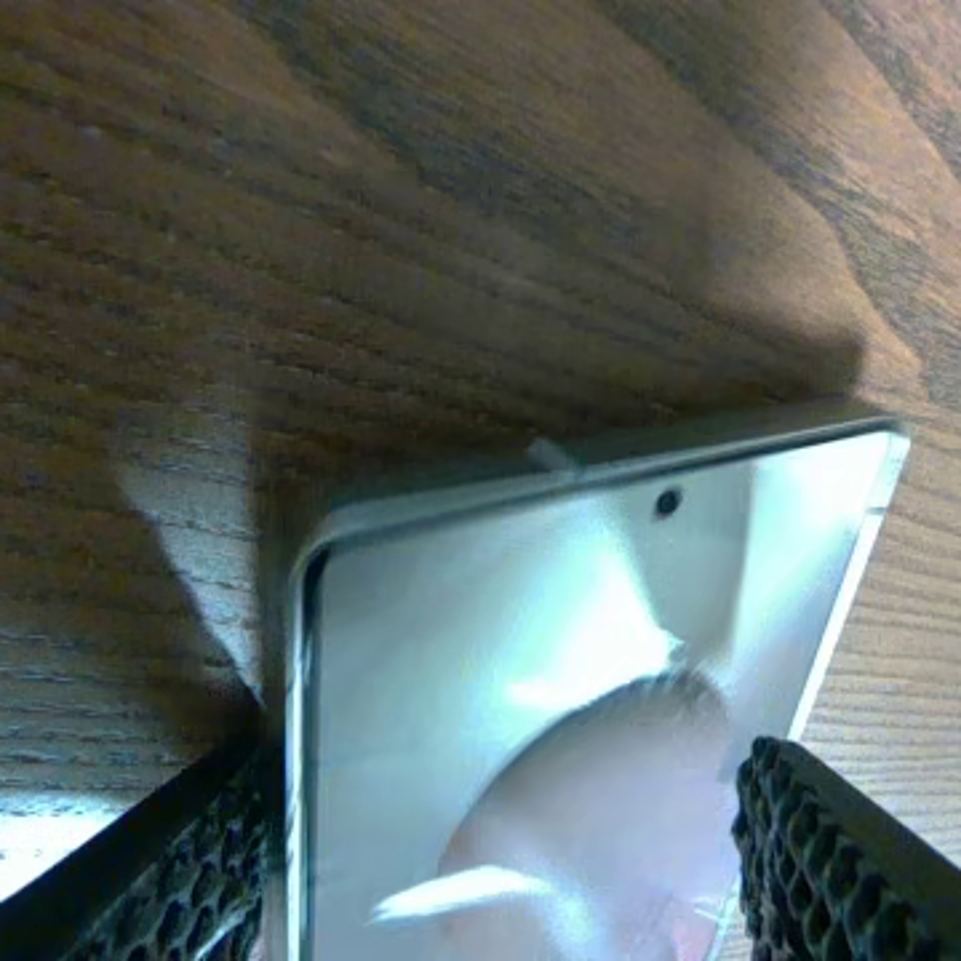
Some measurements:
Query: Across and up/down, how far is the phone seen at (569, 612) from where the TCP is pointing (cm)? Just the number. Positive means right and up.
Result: (0.8, 1.6)
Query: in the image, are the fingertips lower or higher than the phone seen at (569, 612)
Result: lower
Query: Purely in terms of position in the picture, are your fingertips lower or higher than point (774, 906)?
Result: higher
